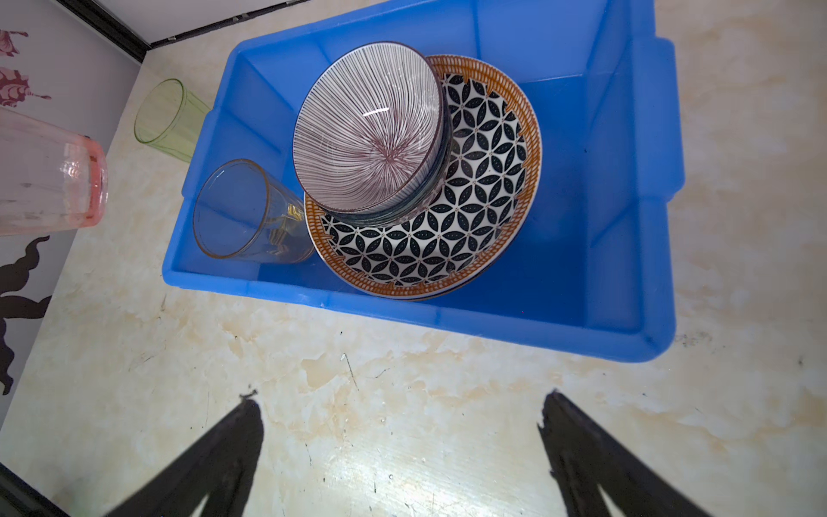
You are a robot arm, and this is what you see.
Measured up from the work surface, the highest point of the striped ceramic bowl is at 12cm.
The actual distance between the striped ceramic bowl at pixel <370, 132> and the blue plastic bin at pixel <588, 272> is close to 20cm.
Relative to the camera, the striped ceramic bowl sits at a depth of 24cm.
